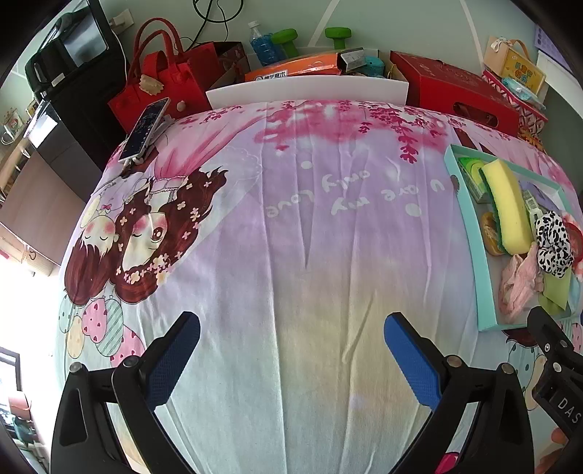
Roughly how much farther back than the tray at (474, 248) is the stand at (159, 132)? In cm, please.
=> Approximately 19.8 centimetres
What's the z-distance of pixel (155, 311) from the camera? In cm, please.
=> Approximately 19.8 centimetres
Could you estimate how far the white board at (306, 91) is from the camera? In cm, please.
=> Approximately 34.9 centimetres
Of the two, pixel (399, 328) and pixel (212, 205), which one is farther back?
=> Pixel (212, 205)
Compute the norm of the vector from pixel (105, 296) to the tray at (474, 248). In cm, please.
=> Approximately 43.5 centimetres
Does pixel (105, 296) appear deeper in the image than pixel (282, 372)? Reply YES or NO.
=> YES
